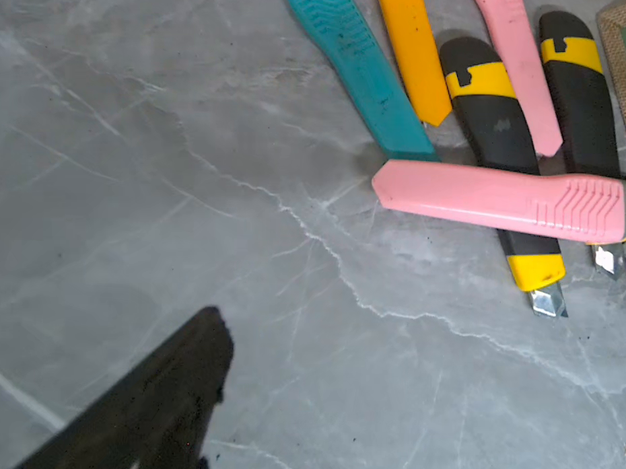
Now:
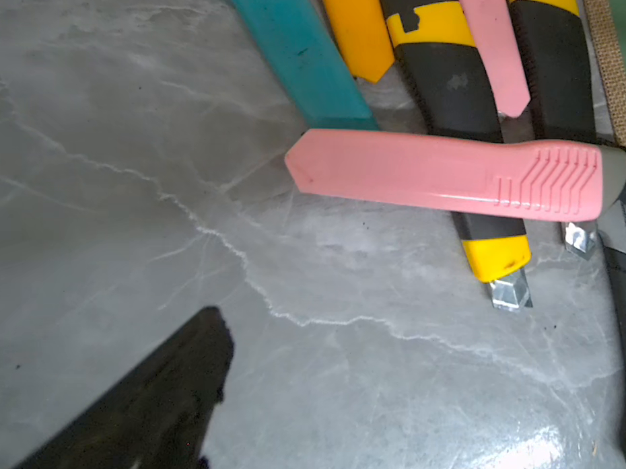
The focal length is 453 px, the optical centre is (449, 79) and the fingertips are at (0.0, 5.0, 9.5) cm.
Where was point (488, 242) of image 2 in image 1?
[528, 257]
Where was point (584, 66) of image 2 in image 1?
[608, 115]
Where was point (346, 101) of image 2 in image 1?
[415, 140]
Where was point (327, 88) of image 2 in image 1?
[401, 129]
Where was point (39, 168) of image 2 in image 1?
[202, 184]
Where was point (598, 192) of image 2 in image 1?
[621, 219]
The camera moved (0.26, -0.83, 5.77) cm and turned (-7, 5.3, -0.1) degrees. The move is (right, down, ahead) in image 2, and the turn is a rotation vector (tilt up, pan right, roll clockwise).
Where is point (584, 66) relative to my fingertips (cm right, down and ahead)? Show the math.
Match in image 1: (608, 115)
Lens distortion: small
With the camera's turn undone = (608, 115) rotated by (7, -5.3, 0.1) degrees = (562, 60)
Parallax in x = 562 - 584 = -22 px
Pixels from centre = 562 - 449 = 113 px
Depth = (focal length * move right - pixels from centre * move ahead) / parallax = (453 * 0.26 - 113 * 5.77) / (-22) = (117.78 - 652.01) / (-22) = -534.23 / (-22) = 24.3 cm
Right of the camera = (x - centre x) * depth / focal length = (584 - 449) * 24.3 / 453 = 7.2 cm
Down from the camera = (y - centre y) * depth / focal length = (66 - 79) * 24.3 / 453 = -0.7 cm
Offset = (right, down, depth) - fingertips = (7.2, -0.7, 24.3) - (0.0, 5.0, 9.5) = (7.2, -5.7, 14.8) cm
Is that point where the fingertips would close? no
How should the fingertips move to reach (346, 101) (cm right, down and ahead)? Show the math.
Match in image 1: (415, 140)
Lens distortion: small
With the camera's turn undone = (415, 140) rotated by (7, -5.3, 0.1) degrees = (373, 85)
Parallax in x = 373 - 346 = 27 px
Pixels from centre = 373 - 449 = -76 px
Depth = (focal length * move right - pixels from centre * move ahead) / parallax = (453 * 0.26 - (-76) * 5.77) / 27 = (117.78 - (-438.52)) / 27 = 556.3 / 27 = 20.6 cm
Right of the camera = (x - centre x) * depth / focal length = (346 - 449) * 20.6 / 453 = -4.7 cm
Down from the camera = (y - centre y) * depth / focal length = (101 - 79) * 20.6 / 453 = 1.0 cm
Offset = (right, down, depth) - fingertips = (-4.7, 1.0, 20.6) - (0.0, 5.0, 9.5) = (-4.7, -4.0, 11.1) cm
Is that point where the fingertips would close? no
